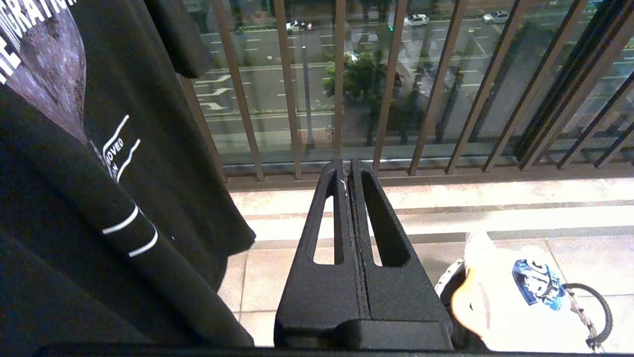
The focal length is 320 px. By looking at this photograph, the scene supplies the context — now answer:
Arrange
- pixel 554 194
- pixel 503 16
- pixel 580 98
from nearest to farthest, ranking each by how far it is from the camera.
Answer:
pixel 503 16 → pixel 580 98 → pixel 554 194

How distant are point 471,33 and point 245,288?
1051 millimetres

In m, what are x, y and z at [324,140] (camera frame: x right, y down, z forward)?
(0.023, -0.120, 0.986)

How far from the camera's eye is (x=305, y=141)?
0.995 m

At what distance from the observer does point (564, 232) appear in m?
1.217

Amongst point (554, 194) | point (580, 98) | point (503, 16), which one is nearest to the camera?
point (503, 16)

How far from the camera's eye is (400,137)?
3.233ft

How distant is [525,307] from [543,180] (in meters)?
0.547

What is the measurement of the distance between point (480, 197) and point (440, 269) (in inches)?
12.33

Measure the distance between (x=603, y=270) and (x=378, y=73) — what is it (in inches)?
44.24

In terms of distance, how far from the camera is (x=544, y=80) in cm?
84.6

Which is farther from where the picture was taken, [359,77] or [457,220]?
[457,220]

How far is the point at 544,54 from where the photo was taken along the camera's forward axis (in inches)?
30.68

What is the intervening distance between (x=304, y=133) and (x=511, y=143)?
0.676m

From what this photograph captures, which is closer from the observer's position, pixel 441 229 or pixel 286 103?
pixel 286 103

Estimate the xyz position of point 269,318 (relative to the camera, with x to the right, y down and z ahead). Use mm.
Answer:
(-163, 479, 1110)

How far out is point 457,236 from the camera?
1228 millimetres

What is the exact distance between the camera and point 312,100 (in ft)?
2.855

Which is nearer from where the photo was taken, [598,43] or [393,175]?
[598,43]

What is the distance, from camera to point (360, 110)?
901 millimetres

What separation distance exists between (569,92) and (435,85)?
1.210 ft

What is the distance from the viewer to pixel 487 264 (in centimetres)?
84.4

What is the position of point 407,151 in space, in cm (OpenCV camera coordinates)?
(29.1, -8.8, 103.9)
